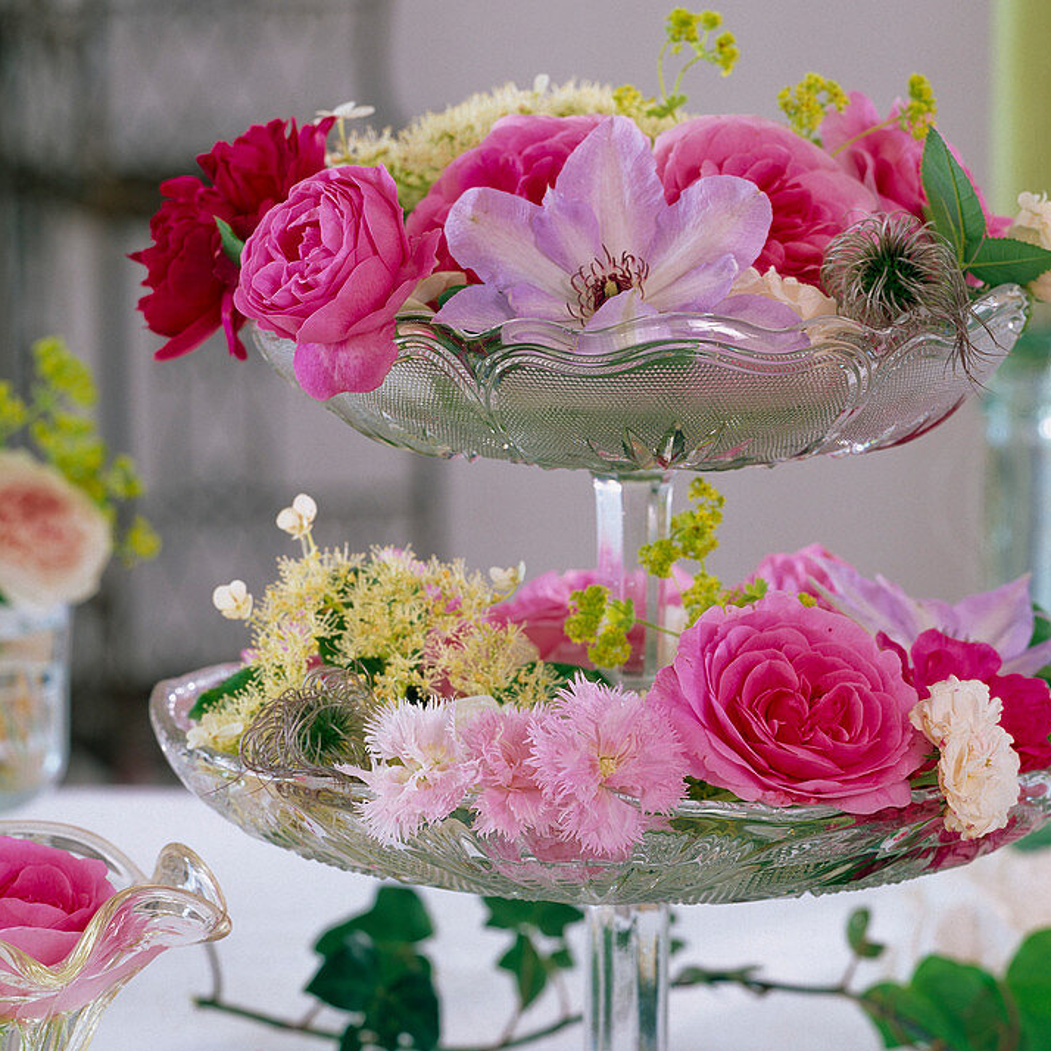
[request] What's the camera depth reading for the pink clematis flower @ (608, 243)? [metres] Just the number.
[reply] 0.742
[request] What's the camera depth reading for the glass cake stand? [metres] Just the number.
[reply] 0.744
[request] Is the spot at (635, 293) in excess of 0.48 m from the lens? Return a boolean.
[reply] true
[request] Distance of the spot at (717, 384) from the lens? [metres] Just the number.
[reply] 0.744
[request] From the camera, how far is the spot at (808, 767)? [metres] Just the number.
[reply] 0.733
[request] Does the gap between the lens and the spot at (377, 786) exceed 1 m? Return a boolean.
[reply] false
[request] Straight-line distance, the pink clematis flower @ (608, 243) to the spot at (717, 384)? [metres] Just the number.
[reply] 0.050
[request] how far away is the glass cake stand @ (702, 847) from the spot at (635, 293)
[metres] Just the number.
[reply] 0.157
